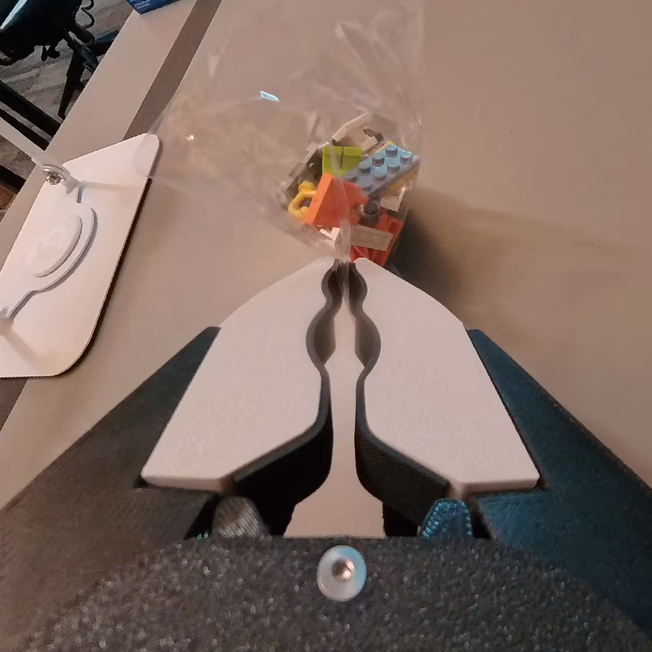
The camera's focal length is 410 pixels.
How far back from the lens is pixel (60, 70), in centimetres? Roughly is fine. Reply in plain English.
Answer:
Somewhere near 274 centimeters.
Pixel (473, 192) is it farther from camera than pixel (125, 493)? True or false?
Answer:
True
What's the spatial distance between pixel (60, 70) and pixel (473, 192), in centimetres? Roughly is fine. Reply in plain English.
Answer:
Looks like 357 centimeters.
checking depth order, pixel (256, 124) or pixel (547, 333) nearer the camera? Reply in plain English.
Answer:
Pixel (256, 124).
